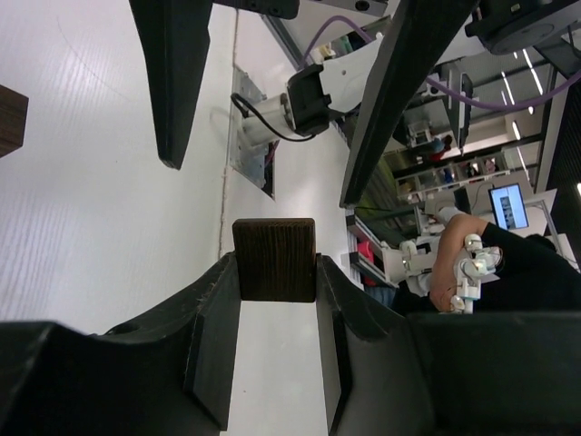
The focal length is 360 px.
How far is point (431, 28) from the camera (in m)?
0.10
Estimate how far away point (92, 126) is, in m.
0.33
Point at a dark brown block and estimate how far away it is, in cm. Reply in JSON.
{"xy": [275, 249], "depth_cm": 13.1}
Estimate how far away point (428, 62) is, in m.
0.11
